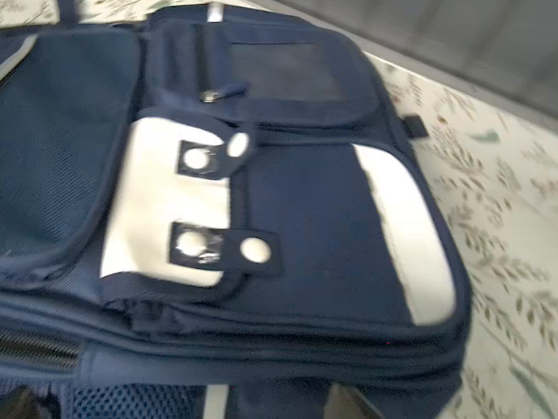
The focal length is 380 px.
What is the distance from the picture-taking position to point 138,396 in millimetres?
174

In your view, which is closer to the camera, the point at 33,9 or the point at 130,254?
the point at 130,254

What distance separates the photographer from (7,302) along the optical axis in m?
0.150

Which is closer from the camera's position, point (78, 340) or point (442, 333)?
point (78, 340)

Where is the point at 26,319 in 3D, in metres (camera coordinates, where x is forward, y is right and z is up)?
(0.151, -0.113, -0.047)

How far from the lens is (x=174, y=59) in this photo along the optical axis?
0.965 feet

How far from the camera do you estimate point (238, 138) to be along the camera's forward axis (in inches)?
9.83

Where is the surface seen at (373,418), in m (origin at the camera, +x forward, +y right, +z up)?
(0.091, 0.019, -0.042)

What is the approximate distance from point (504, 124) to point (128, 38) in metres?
0.365

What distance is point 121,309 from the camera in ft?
0.563

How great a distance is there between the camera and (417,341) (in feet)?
0.680

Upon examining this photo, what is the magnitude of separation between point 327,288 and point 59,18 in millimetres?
422

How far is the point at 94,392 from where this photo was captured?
0.555 feet

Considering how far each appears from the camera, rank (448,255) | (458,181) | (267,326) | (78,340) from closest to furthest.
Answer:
(78,340), (267,326), (448,255), (458,181)

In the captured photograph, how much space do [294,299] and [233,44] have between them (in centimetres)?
22.9

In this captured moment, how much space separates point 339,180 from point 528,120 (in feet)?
0.890

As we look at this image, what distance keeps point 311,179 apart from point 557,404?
0.709ft

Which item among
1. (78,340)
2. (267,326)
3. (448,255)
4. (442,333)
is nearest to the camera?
(78,340)

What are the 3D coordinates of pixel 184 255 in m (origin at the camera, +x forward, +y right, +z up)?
(0.189, -0.049, -0.022)

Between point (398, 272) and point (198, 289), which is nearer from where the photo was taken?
point (198, 289)

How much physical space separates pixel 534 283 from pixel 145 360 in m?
0.306

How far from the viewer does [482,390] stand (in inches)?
11.77

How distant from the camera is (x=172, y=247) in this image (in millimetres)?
190
